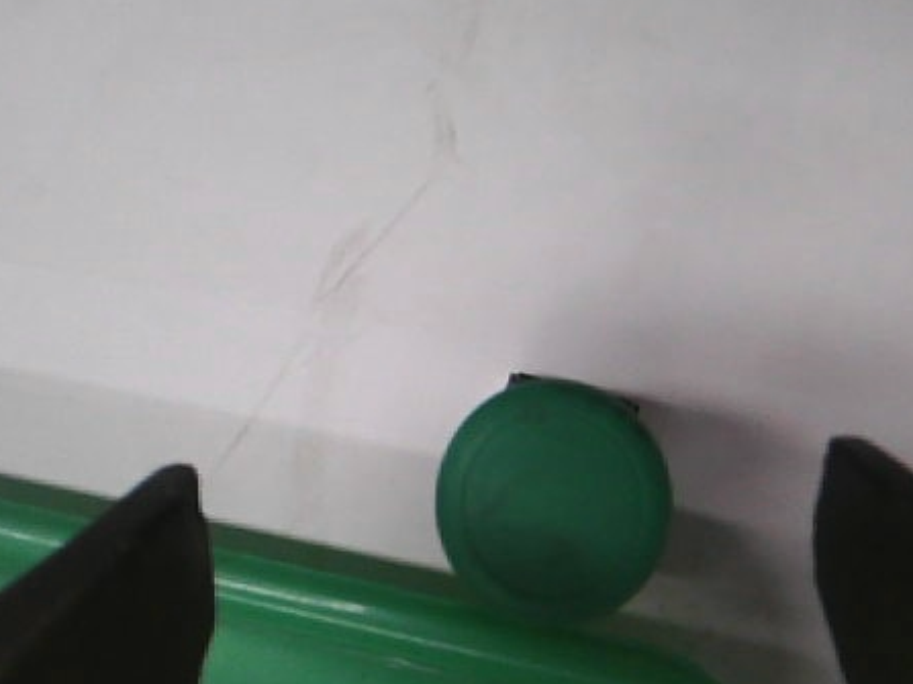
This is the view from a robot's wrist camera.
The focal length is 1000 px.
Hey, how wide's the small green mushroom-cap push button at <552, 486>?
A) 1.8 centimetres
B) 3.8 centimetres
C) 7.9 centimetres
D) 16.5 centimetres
B
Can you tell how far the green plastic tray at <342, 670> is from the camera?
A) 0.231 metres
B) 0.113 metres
A
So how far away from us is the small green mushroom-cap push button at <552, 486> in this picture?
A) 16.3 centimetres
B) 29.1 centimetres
A
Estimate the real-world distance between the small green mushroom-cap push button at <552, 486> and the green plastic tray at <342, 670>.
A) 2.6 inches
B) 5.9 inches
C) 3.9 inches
C
